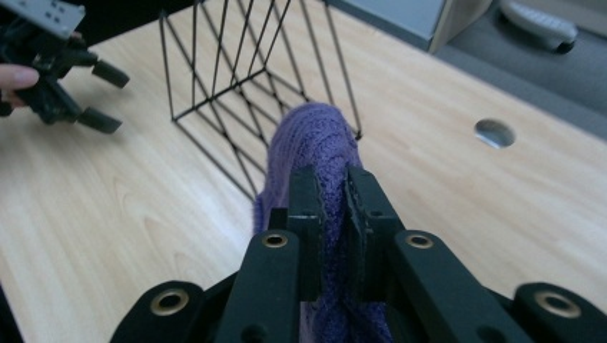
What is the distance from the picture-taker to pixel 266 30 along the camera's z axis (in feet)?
1.750

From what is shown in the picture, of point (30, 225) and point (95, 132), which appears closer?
point (30, 225)

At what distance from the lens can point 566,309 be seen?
0.176ft

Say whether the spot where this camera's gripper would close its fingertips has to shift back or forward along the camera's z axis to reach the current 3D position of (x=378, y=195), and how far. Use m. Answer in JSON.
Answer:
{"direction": "back", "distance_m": 0.025}

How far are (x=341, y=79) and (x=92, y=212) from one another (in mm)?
358

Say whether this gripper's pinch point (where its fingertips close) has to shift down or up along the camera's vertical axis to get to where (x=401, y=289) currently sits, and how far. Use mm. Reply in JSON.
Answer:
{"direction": "down", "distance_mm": 18}

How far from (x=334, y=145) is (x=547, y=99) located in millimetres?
1586

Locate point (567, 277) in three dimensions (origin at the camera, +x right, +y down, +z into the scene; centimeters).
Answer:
(24.9, 9.9, 28.9)

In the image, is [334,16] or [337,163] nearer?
[337,163]

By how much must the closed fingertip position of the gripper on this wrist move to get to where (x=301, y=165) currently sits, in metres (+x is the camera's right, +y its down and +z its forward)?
(-0.009, -0.011, 0.005)

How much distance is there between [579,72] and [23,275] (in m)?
1.954

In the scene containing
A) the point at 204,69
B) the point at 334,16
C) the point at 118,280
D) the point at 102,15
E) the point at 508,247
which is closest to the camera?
the point at 118,280

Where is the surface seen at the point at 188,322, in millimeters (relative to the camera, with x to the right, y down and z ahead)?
(-19, 25, 52)

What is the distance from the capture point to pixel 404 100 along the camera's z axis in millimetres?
430

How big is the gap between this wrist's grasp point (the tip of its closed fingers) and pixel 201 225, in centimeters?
24.0

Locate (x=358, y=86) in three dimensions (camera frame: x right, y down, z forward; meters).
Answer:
(0.081, -0.124, 0.448)

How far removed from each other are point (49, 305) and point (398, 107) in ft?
1.431

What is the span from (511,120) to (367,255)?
431 millimetres

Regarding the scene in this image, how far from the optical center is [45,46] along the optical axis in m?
0.319

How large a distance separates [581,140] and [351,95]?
0.969ft

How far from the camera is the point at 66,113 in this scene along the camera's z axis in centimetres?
33.1

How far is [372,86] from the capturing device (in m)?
0.448

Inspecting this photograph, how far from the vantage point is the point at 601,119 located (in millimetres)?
1228

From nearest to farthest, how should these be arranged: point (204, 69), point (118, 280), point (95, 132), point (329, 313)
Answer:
point (329, 313) → point (118, 280) → point (95, 132) → point (204, 69)

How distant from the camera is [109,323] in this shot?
264mm

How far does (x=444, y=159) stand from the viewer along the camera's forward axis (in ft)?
1.214

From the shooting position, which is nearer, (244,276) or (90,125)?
(244,276)
